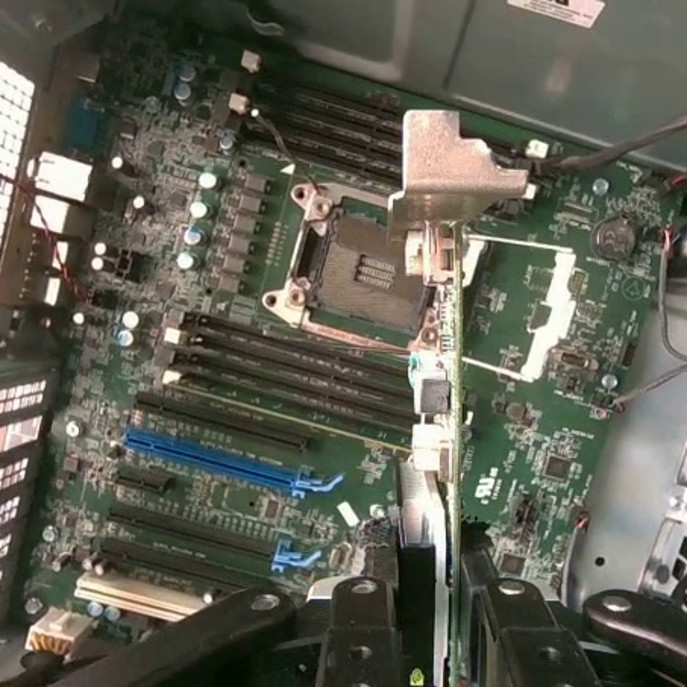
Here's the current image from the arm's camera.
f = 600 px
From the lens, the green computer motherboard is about 30.9 centimetres away.
